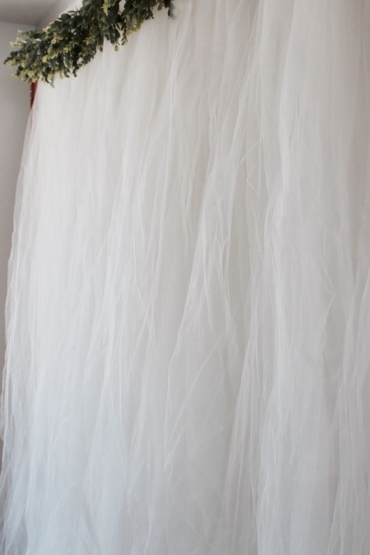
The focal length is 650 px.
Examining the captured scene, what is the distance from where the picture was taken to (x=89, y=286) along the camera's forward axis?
81.3 inches

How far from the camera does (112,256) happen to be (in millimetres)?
1897

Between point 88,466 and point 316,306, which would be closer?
point 316,306

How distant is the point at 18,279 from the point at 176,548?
4.88ft

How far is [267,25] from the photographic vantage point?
1278 mm

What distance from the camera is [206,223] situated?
143 centimetres

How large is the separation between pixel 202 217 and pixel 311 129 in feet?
1.20

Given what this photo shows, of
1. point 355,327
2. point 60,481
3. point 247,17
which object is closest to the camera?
point 355,327

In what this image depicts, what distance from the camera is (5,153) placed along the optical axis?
313cm

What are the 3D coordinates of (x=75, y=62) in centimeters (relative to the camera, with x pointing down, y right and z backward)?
(-75, -38, -224)

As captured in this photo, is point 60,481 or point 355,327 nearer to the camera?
point 355,327

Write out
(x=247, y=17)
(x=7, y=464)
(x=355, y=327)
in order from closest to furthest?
(x=355, y=327)
(x=247, y=17)
(x=7, y=464)

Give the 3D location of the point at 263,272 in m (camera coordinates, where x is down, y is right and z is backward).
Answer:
(-0.01, 0.16, -1.31)

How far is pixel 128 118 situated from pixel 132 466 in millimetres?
979

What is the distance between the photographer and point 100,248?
79.5 inches

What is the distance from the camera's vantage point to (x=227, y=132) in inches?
55.8

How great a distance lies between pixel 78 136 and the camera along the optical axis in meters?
2.27

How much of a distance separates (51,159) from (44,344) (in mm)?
712

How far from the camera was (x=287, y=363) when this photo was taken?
120 cm

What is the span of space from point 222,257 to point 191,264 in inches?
7.5

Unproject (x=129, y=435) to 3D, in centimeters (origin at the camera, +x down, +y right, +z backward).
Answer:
(43, -15, -179)

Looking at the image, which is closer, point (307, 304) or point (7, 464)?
point (307, 304)

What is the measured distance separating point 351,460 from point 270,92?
71cm
